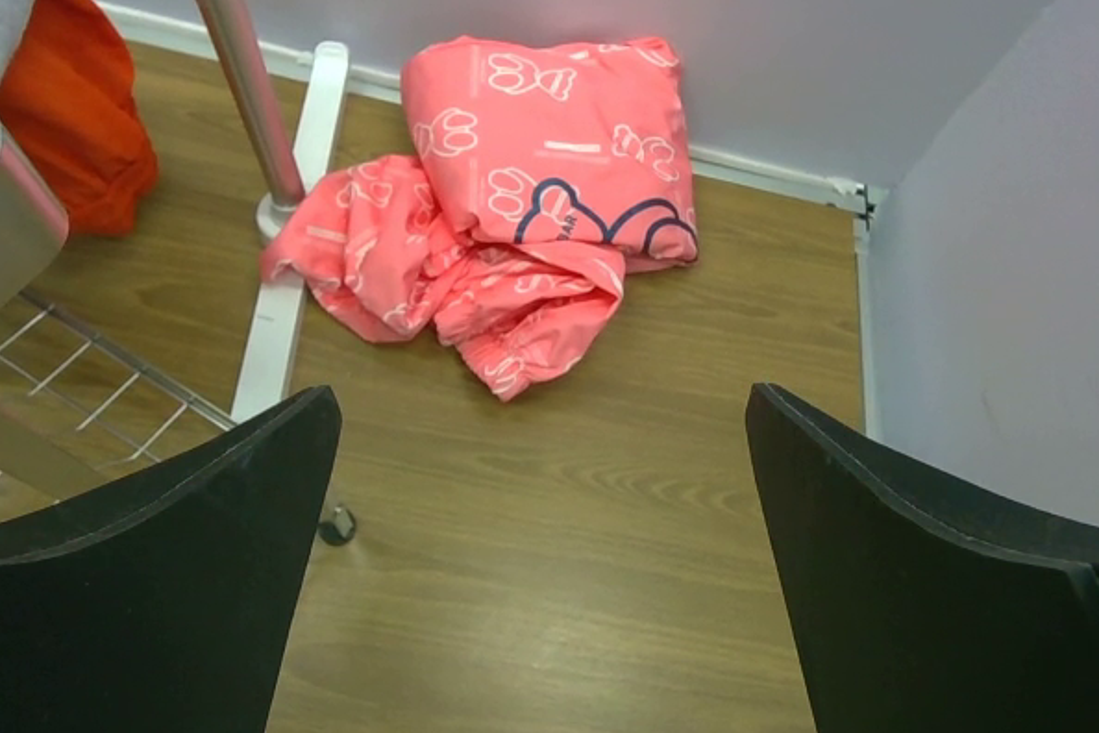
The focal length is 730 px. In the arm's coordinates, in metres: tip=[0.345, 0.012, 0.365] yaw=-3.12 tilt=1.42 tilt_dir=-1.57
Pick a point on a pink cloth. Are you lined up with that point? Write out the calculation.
Pink cloth: at (507, 211)
Going straight down, the gripper lands at: (468, 633)
Gap right in the picture: about 0.009 m
Gap up in the picture: about 0.267 m
Picture right, in the arm's axes = (cos(yaw), sin(yaw)) = (cos(-3.12), sin(-3.12)) = (-1.000, -0.022)
Picture up, in the arm's axes = (-sin(yaw), cos(yaw)) = (0.022, -1.000)
Move = gap right * picture right + gap up * picture up = 0.009 * (-1.000, -0.022) + 0.267 * (0.022, -1.000) = (-0.003, -0.267) m
Target = tip + move = (0.345, 0.012) + (-0.003, -0.267) = (0.342, -0.255) m
Distance to move = sqrt((-0.003)^2 + (-0.267)^2) = 0.267 m
Lined up (within 0.02 m)? 0.267 >= 0.02, so no
